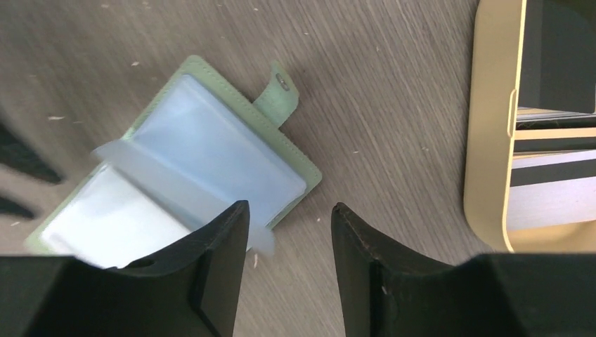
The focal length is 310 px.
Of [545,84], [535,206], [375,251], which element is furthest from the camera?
[535,206]

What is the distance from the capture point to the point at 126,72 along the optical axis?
0.584 feet

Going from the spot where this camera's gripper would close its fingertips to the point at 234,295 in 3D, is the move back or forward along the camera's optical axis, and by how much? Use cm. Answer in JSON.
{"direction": "back", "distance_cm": 3.6}

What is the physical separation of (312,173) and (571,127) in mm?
160

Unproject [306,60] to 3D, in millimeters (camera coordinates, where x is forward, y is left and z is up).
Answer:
(187, -7, 69)

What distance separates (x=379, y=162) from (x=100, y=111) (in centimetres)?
17.6

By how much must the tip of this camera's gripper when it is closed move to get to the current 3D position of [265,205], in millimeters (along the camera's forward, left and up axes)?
(43, 15, -3)

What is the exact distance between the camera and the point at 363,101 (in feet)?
0.637

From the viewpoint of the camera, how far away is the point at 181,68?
0.179 meters

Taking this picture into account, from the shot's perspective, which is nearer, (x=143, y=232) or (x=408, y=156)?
(x=143, y=232)

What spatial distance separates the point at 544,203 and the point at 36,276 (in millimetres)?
250

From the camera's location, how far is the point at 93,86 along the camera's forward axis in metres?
0.178

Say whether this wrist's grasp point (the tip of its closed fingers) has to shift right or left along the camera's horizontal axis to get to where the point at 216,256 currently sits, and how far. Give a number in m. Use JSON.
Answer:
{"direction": "left", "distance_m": 0.020}

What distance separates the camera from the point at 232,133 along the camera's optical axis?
0.182m

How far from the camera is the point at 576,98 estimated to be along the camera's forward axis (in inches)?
6.96

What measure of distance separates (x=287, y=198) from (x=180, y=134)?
0.076 meters

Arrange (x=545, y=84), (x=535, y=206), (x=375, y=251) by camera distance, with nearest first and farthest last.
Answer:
(x=375, y=251) < (x=545, y=84) < (x=535, y=206)

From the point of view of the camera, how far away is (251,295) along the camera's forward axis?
0.209m

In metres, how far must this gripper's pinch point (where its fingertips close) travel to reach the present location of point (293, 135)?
0.060

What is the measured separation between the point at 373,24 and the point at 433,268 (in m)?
0.165

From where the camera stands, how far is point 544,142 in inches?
7.20

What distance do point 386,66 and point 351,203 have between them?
92mm

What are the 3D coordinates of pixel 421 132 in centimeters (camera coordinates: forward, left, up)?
(20.1, -8.4, 2.7)

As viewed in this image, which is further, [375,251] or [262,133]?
[262,133]

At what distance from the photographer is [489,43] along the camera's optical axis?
173 mm

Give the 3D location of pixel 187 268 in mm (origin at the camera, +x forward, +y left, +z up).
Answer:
(69, 24, -22)

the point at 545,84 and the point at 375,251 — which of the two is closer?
the point at 375,251
